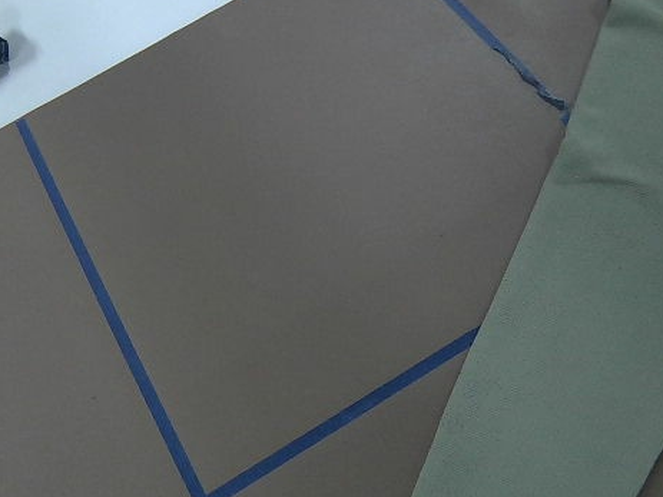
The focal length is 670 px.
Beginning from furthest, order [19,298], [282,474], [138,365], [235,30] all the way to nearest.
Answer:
[235,30] → [19,298] → [138,365] → [282,474]

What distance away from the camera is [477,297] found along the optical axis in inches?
19.96

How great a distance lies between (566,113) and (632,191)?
8.5cm

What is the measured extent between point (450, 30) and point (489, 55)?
0.143 feet

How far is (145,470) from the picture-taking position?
476 mm

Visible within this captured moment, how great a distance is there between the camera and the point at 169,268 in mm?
540

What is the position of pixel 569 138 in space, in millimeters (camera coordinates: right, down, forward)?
(193, -89, 555)

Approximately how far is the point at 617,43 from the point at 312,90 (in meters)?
0.26

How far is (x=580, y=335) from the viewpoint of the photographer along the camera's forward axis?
487 millimetres

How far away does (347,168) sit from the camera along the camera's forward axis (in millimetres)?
563

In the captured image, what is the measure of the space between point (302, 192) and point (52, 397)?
10.14 inches

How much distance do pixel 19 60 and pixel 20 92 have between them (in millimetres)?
48

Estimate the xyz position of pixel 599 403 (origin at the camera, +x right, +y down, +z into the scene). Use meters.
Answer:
(0.184, 0.107, 0.467)

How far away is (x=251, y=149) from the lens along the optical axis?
0.58 meters

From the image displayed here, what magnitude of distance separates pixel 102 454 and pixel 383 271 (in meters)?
0.25

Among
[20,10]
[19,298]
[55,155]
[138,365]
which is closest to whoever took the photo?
[138,365]

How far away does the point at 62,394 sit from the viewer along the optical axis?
505 millimetres

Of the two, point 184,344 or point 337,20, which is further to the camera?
point 337,20

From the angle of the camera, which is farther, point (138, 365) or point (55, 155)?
point (55, 155)

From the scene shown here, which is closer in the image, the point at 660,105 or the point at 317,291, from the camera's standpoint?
the point at 317,291

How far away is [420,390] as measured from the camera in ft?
1.58

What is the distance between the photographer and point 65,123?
2.003 feet

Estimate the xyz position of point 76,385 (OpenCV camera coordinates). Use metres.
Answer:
(-0.198, 0.107, 0.506)
